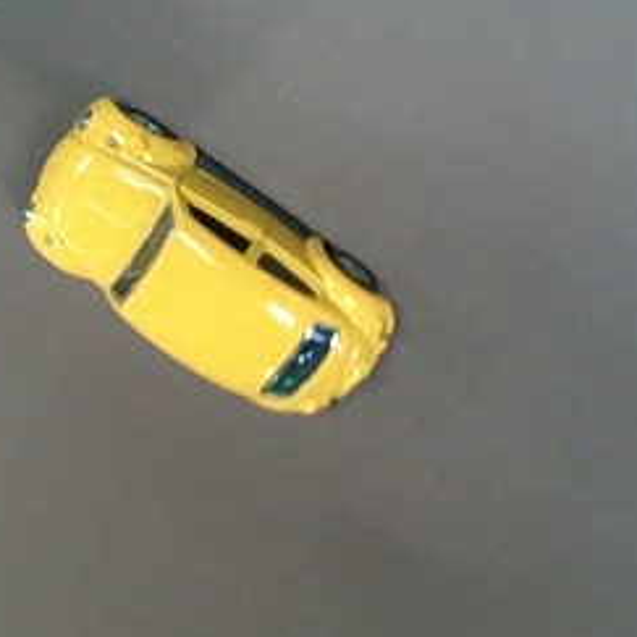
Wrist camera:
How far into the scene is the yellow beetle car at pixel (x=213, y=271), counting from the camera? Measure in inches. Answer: 10.2 in
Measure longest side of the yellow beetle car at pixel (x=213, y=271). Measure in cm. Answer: 10.4 cm
